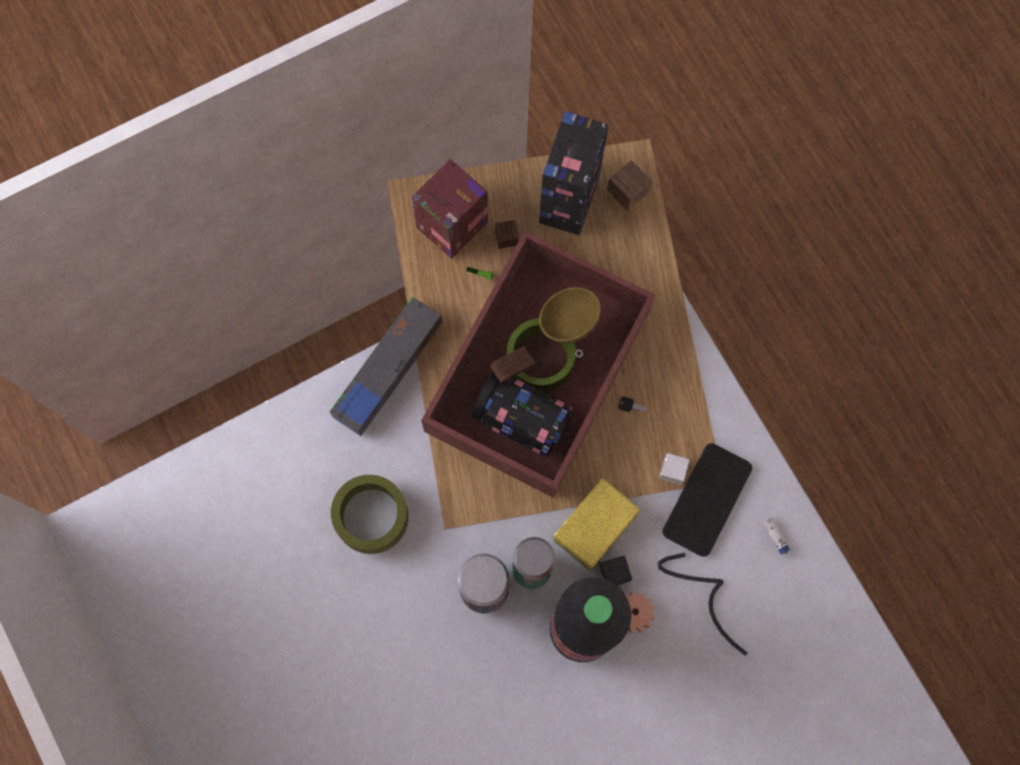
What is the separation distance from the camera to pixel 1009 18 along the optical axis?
2984 millimetres

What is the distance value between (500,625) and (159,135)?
0.78 metres

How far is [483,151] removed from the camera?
7.865 ft

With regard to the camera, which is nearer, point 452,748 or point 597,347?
point 452,748

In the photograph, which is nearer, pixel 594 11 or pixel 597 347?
pixel 597 347

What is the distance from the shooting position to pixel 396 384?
1.92 meters

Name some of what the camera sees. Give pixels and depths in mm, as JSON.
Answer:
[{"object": "sponge", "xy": [596, 524], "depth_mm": 1846}, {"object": "cube", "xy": [616, 570], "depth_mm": 1840}]

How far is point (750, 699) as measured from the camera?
1.83m

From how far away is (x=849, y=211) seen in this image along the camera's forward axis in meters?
2.87

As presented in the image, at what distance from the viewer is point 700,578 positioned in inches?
73.45

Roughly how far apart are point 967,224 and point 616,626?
5.355 feet

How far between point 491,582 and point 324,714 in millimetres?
298

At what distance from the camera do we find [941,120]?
115.17 inches

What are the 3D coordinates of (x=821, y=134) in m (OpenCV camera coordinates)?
(0.652, -0.519, 2.915)

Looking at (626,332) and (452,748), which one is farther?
(626,332)

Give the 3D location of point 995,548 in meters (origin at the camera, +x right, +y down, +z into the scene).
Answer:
(0.945, 0.323, 2.706)

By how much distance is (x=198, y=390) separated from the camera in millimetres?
2758

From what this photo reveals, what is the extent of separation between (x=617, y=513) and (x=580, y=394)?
18.1 cm
